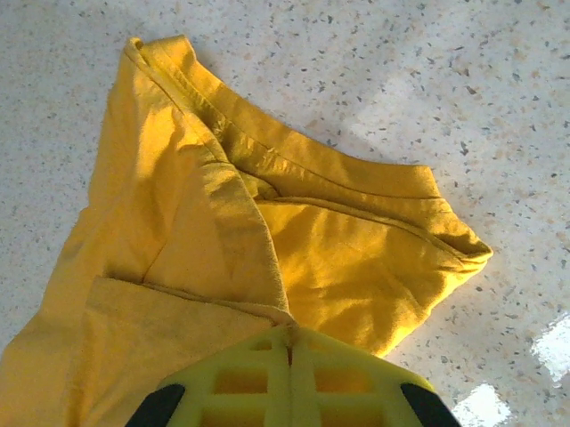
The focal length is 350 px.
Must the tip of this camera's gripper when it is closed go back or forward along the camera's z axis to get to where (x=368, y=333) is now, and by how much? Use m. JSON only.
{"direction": "forward", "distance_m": 0.073}

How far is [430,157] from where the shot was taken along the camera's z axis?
0.542 ft

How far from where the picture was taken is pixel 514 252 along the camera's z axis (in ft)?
0.496

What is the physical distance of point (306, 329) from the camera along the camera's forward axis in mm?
88

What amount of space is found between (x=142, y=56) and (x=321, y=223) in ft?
0.510

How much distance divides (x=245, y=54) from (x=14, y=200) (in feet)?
0.878

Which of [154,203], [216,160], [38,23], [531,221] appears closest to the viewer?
[531,221]

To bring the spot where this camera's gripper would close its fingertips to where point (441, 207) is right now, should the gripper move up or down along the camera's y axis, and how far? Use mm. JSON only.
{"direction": "up", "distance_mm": 39}

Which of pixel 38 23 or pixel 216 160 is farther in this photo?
pixel 38 23

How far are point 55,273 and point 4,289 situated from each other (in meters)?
0.107

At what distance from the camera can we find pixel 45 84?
0.967 ft

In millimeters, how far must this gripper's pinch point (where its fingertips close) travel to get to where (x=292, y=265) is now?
91

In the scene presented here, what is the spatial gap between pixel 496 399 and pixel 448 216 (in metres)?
0.085

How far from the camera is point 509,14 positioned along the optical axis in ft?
0.491

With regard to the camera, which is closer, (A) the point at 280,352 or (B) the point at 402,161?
(A) the point at 280,352

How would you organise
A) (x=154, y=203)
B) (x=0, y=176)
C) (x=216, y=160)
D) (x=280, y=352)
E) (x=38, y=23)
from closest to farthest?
(x=280, y=352) < (x=216, y=160) < (x=154, y=203) < (x=38, y=23) < (x=0, y=176)

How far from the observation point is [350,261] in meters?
0.174

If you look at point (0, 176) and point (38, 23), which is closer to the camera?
point (38, 23)

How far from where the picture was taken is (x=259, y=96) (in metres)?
0.204

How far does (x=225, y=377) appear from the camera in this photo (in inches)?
2.82

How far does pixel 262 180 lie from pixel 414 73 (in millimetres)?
94

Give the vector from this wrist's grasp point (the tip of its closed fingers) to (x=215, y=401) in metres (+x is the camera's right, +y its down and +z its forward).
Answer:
(-0.014, -0.003, -0.034)

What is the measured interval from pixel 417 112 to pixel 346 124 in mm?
35

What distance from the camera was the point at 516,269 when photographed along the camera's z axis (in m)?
0.151

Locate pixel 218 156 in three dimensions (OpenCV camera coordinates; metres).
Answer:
(-0.038, -0.034, 0.195)

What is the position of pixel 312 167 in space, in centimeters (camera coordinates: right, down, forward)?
(1.4, -2.7, 18.8)

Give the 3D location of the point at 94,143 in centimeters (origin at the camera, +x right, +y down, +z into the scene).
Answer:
(-14.9, -5.7, 26.9)
